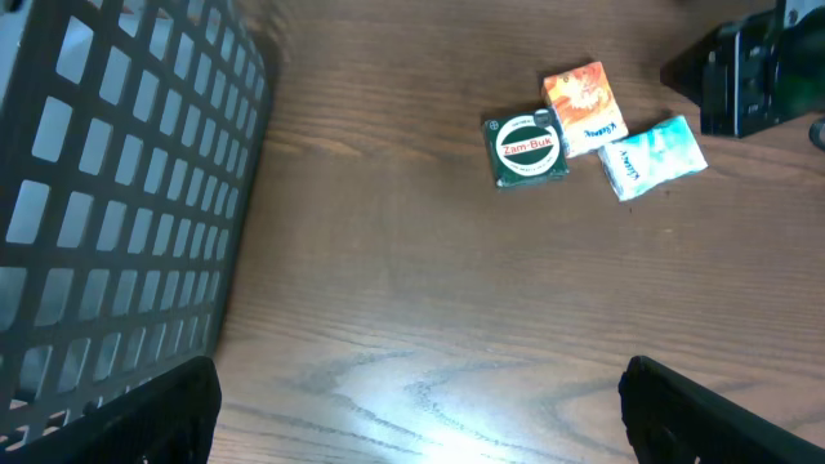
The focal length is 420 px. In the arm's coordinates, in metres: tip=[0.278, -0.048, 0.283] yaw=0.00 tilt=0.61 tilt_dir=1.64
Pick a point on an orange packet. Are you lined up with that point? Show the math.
Orange packet: pixel (580, 97)
Spot straight below the gripper: (428, 316)
Offset right in the image ≈ 0.134 m
Offset up in the image ≈ 0.195 m
Image right, in the arm's axes = (cos(yaw), sin(yaw)) = (cos(0.00), sin(0.00)) = (1.000, 0.000)
Image up, in the arm's axes = (-sin(yaw), cos(yaw)) = (0.000, 1.000)
Move = offset right × image right + offset up × image up = 0.134 × (1.000, 0.000) + 0.195 × (0.000, 1.000) = (0.134, 0.195) m
New position = tip + move = (0.278, -0.048) + (0.134, 0.195) = (0.412, 0.147) m
Length of the move = √(0.134² + 0.195²) = 0.237 m
Lined up (within 0.02 m)? 0.237 ≥ 0.02, so no
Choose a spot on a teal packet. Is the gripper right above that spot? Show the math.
Teal packet: pixel (654, 156)
Spot straight below the gripper: (428, 316)
Offset right in the image ≈ 0.191 m
Offset up in the image ≈ 0.138 m
Image right, in the arm's axes = (cos(yaw), sin(yaw)) = (cos(0.00), sin(0.00)) = (1.000, 0.000)
Image up, in the arm's axes = (-sin(yaw), cos(yaw)) = (0.000, 1.000)
Move = offset right × image right + offset up × image up = 0.191 × (1.000, 0.000) + 0.138 × (0.000, 1.000) = (0.191, 0.138) m
New position = tip + move = (0.278, -0.048) + (0.191, 0.138) = (0.469, 0.090) m
Length of the move = √(0.191² + 0.138²) = 0.236 m
Lined up (within 0.02 m)? 0.236 ≥ 0.02, so no
